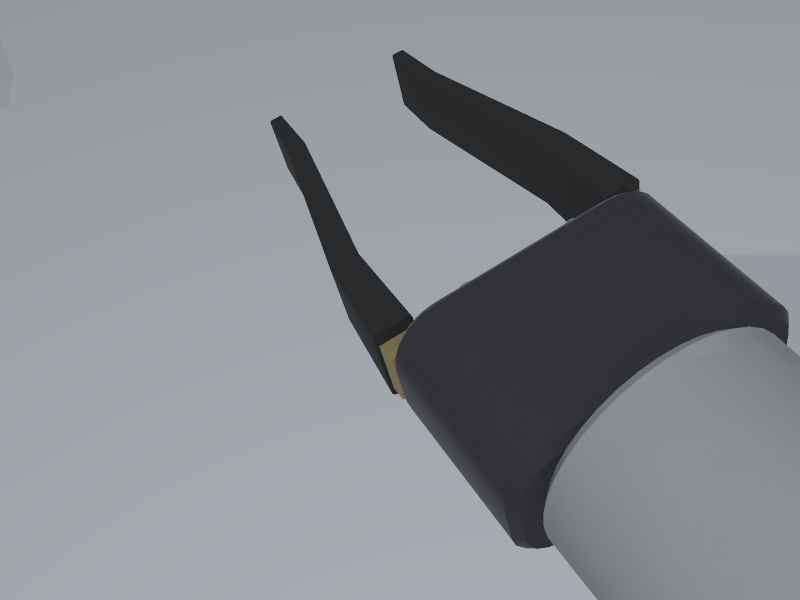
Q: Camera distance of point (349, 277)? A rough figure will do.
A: 289 mm
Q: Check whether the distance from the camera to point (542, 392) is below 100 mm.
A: no
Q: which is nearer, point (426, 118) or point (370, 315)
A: point (370, 315)
